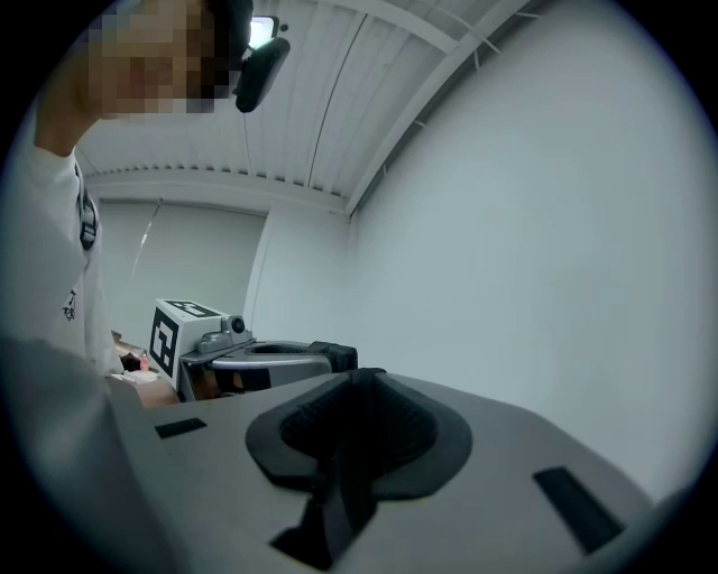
1. I'm trying to tell which is farther from the camera, the spot at pixel <454, 144> or the spot at pixel <247, 234>.
The spot at pixel <247, 234>.
2. Would the spot at pixel <457, 268> be more than 0.92 m from the camera in this shot?
No.
3. What depth does the camera see the spot at pixel <318, 205> at?
~2.121 m.
